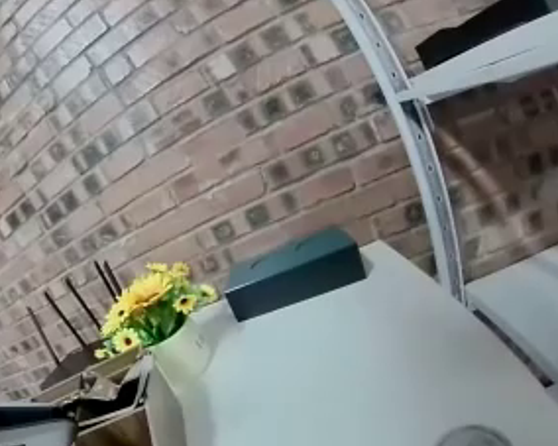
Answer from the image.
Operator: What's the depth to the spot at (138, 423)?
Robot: approx. 21.9 cm
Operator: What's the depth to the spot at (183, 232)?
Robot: approx. 65.1 cm
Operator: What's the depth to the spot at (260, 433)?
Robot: approx. 26.4 cm
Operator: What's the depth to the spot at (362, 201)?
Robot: approx. 66.1 cm
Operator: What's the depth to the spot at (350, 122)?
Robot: approx. 63.4 cm
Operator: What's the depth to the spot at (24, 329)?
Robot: approx. 66.5 cm
